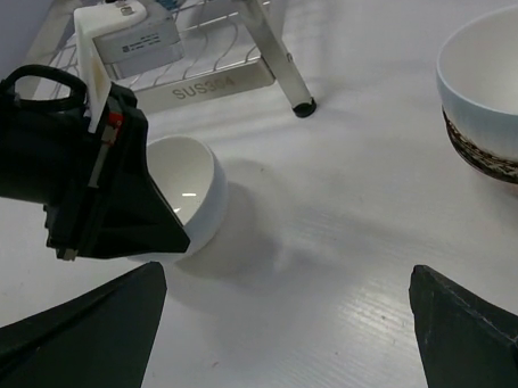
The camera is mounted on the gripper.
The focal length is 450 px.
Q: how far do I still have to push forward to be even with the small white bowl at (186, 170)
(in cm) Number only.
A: 23
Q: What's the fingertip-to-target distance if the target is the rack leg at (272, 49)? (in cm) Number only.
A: 28
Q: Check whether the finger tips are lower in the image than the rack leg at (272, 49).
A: yes
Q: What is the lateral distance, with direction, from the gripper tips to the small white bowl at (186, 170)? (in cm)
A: 10 to the left
